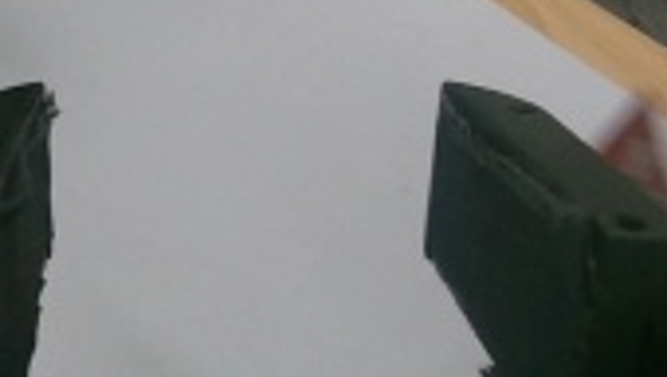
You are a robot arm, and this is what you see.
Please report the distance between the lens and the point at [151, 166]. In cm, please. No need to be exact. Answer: 42 cm from the camera.
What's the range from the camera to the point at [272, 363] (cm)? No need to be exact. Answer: Looks like 37 cm.
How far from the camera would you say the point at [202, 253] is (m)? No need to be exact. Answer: About 0.39 m.
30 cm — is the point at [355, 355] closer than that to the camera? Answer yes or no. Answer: no
